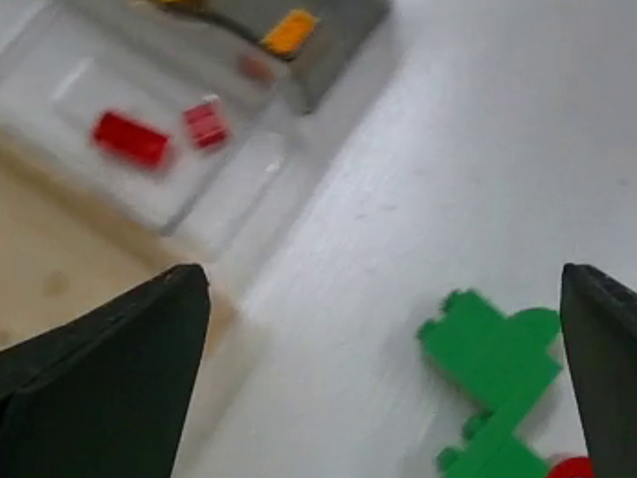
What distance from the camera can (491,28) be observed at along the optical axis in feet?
1.117

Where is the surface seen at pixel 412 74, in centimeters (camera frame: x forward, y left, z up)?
(34.0, -4.5, 7.9)

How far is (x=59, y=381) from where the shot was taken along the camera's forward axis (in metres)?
0.094

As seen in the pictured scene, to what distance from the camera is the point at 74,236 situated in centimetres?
34.1

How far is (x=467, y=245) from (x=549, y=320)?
5.7 centimetres

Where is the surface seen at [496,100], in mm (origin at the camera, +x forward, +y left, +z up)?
(331, -85, 66)

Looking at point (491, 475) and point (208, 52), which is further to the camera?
point (208, 52)

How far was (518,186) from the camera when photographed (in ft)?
1.048

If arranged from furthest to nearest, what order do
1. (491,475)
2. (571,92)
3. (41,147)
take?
(41,147), (571,92), (491,475)

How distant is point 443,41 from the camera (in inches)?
13.46

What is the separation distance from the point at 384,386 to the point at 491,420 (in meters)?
0.054

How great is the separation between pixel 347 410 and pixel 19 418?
232mm

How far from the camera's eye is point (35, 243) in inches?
13.49

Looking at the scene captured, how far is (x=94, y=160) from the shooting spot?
349 millimetres

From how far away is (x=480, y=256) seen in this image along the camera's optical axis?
314 mm

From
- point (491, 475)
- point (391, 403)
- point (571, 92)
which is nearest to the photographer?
point (491, 475)

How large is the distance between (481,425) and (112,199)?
0.635ft

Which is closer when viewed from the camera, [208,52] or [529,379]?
[529,379]

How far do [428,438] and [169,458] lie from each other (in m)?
0.185

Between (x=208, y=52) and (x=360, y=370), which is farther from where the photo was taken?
(x=208, y=52)

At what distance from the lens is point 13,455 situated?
0.276ft

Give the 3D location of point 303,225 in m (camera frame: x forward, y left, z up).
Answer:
(0.329, 0.006, 0.007)

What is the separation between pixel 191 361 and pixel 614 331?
81 mm
